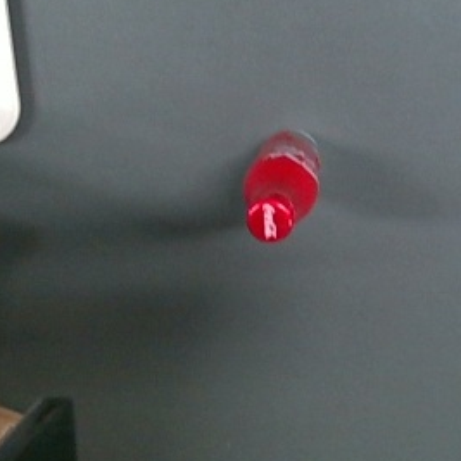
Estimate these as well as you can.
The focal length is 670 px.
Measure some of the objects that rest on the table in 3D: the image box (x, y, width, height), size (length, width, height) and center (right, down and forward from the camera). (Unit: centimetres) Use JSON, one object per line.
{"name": "red bottle", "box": [243, 131, 78, 112], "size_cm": [4.4, 4.2, 18.6], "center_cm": [4.0, -4.4, 48.0]}

